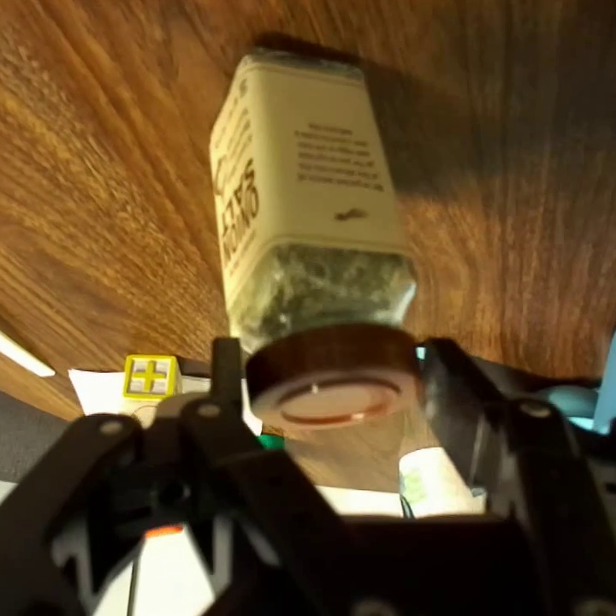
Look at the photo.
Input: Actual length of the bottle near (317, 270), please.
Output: Approx. 11.3 cm.
